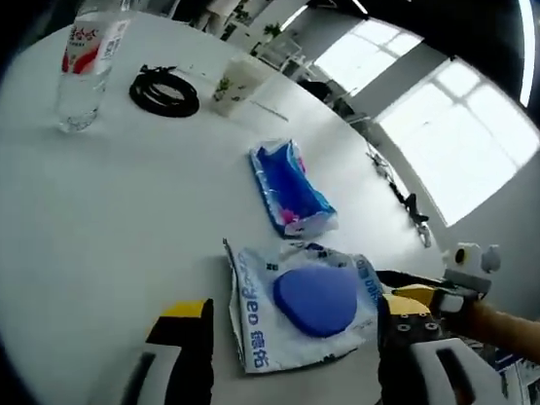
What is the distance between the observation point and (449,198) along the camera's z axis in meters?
1.59

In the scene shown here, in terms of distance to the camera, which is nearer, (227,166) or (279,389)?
(279,389)

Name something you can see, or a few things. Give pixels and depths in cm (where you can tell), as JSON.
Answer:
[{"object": "white table", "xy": [104, 216]}, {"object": "clear water bottle", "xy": [90, 55]}, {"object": "white paper cup", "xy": [238, 85], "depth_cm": 26.7}, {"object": "black cable coil", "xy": [162, 92]}, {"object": "white plastic packet", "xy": [279, 338], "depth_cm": 14.0}, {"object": "blue tissue pack", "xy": [289, 185], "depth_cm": 26.7}]

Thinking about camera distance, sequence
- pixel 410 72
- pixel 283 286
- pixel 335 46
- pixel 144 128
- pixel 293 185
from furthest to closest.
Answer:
1. pixel 335 46
2. pixel 410 72
3. pixel 293 185
4. pixel 144 128
5. pixel 283 286

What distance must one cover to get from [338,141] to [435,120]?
219.4 centimetres

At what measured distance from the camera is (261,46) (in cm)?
235.8

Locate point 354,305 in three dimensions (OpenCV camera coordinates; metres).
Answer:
(0.094, 0.116, 0.198)

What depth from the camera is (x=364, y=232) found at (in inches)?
14.82

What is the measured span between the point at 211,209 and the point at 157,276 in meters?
0.09

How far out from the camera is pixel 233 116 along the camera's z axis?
0.33 m

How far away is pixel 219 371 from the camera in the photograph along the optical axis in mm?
105

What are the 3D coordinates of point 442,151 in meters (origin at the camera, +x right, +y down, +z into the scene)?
(1.937, -0.624, 1.688)

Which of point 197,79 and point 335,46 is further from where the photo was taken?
point 335,46

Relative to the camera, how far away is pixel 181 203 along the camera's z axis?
0.571 ft

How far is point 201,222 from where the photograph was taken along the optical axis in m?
0.18

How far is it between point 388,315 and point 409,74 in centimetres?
324.0

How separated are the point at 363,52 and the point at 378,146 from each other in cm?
208.8

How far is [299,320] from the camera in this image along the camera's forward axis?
0.507 ft
